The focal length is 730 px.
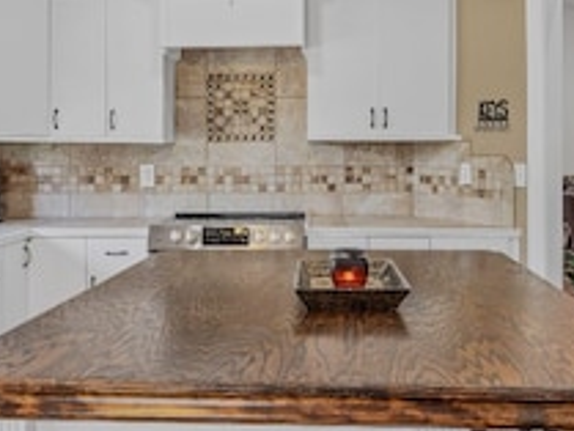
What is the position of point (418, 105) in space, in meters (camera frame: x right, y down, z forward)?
(0.71, -0.60, 3.85)

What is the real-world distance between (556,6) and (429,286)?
88.6 inches

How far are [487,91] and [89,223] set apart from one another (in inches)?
86.0

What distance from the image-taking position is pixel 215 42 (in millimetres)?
3814

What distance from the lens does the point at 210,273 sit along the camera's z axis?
1973 millimetres

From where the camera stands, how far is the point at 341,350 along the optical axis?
3.96 feet

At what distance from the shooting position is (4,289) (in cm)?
342

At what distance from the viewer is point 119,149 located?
4219mm

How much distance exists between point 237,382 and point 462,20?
318 centimetres

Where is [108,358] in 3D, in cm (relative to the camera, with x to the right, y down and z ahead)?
(-27, 21, 117)

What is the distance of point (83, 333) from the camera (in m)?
1.32

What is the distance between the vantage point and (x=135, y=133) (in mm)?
3978

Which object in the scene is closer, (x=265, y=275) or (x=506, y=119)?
(x=265, y=275)

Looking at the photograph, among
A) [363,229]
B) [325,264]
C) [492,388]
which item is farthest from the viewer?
[363,229]

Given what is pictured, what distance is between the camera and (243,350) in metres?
1.21

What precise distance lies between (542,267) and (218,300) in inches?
91.5

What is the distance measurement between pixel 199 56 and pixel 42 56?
85cm

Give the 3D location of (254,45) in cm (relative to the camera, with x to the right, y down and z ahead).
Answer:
(-17, -91, 381)

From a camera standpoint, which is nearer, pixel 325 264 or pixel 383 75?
pixel 325 264

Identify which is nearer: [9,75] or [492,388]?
[492,388]

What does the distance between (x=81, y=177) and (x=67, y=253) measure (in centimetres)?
68

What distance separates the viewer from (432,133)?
385 centimetres

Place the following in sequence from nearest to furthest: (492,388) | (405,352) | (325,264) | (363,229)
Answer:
(492,388) → (405,352) → (325,264) → (363,229)
